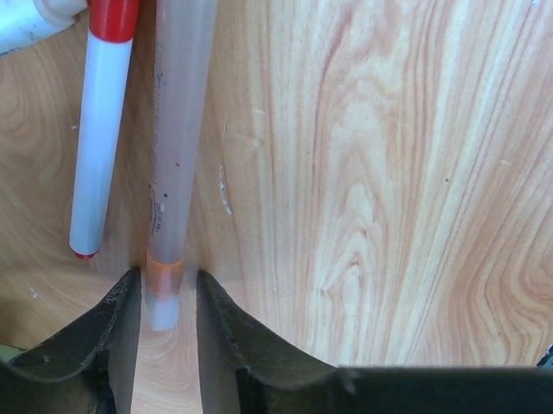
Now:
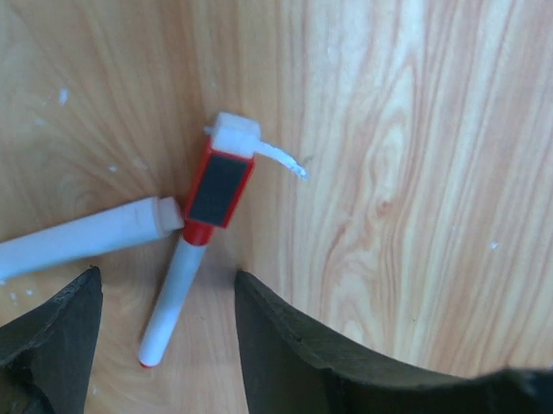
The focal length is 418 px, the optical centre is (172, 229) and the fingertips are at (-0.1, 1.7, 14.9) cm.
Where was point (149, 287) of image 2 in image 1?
[68, 137]
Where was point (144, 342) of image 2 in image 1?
[73, 221]
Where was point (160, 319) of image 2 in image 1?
[85, 181]
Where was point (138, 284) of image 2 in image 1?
[51, 132]
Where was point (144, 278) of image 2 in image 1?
[58, 122]
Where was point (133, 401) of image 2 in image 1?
[80, 305]
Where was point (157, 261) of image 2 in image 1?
[71, 88]
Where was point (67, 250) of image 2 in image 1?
out of view
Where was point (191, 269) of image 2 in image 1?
[113, 89]
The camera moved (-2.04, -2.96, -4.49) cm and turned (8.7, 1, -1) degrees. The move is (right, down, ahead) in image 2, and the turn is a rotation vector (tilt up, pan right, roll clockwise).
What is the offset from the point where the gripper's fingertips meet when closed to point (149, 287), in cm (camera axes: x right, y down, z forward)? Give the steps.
Same point in image 1: (68, 137)
Lens distortion: small
Without the rotation = (68, 137) rotated by (-8.7, -1, 1) degrees = (64, 200)
Disparity in y = 200 - 287 = -87 px
Pixels from centre = 200 - 229 = -29 px
Depth = (focal length * move down - pixels from centre * move ahead) / disparity = (418 * (-2.96) - (-29) * (-4.49)) / (-87) = (-1237.28 - 130.21) / (-87) = -1367.49 / (-87) = 15.7 cm
Right of the camera = (x - centre x) * depth / focal length = (149 - 172) * 15.7 / 418 = -0.9 cm
Down from the camera = (y - centre y) * depth / focal length = (287 - 229) * 15.7 / 418 = 2.2 cm
Offset = (right, down, depth) - fingertips = (-0.9, 2.2, 15.7) - (-0.1, 1.7, 14.9) = (-0.8, 0.5, 0.8) cm
Between the fingers? yes
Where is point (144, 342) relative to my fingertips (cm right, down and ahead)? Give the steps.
Same point in image 1: (73, 221)
Lens distortion: small
Without the rotation = (73, 221) rotated by (-8.7, -1, 1) degrees = (64, 283)
Disparity in x = 64 - 144 = -80 px
Pixels from centre = 64 - 172 = -108 px
Depth = (focal length * move right - pixels from centre * move ahead) / disparity = (418 * (-2.04) - (-108) * (-4.49)) / (-80) = (-852.72 - 484.92) / (-80) = -1337.64 / (-80) = 16.7 cm
Right of the camera = (x - centre x) * depth / focal length = (144 - 172) * 16.7 / 418 = -1.1 cm
Down from the camera = (y - centre y) * depth / focal length = (342 - 229) * 16.7 / 418 = 4.5 cm
Offset = (right, down, depth) - fingertips = (-1.1, 4.5, 16.7) - (-0.1, 1.7, 14.9) = (-1.0, 2.8, 1.8) cm
Between the fingers? no
